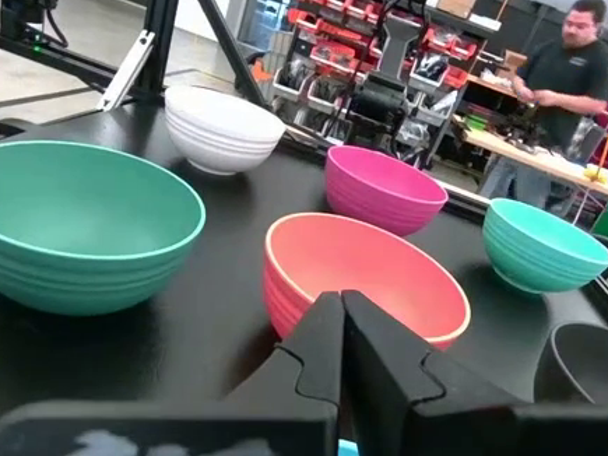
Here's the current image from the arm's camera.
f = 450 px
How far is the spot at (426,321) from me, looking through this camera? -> Approx. 33.1 centimeters
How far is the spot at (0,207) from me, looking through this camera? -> Approx. 29.2 centimeters
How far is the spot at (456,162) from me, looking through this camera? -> Approx. 407.7 centimeters
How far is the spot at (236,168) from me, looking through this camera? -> Approx. 53.6 centimeters
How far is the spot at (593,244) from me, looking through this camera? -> Approx. 56.0 centimeters
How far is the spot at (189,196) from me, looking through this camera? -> Approx. 32.7 centimeters
